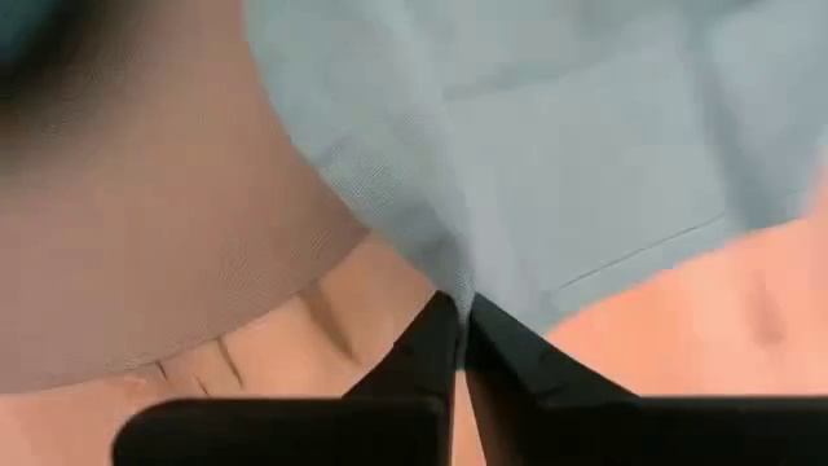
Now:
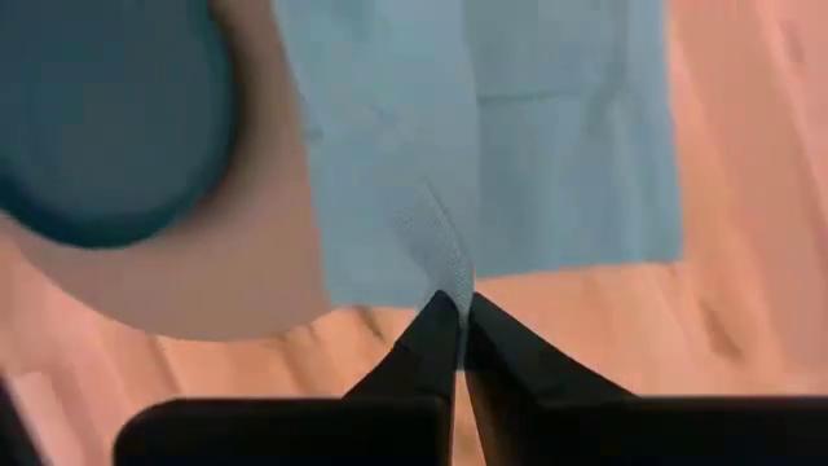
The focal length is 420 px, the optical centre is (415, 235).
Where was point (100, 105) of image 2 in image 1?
out of view
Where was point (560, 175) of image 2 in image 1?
[590, 117]
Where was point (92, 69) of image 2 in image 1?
out of view
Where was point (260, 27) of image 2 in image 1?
out of view
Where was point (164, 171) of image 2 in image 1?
out of view
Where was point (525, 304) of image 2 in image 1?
[551, 289]
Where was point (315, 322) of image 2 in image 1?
[230, 339]
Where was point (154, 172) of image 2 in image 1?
out of view
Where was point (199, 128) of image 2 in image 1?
out of view
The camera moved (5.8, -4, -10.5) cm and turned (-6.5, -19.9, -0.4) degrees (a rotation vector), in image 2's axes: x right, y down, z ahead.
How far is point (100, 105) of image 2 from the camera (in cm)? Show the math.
Match in image 1: out of view, so can't triangulate
Depth by eye ≈ 27.9 cm
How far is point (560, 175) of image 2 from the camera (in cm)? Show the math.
Match in image 1: (590, 117)
Lens distortion: small
Corrected for the turn = (590, 117) rotated by (6.5, 19.9, 0.4) degrees = (817, 26)
Shift in x = 817 - 560 = 257 px
Pixels from centre = 817 - 415 = 402 px
Depth = (focal length · move right - pixels from centre · move ahead) / shift = (420 · 5.8 - 402 · (-10.5)) / 257 = (2436 - (-4221)) / 257 = 6657 / 257 = 25.9 cm
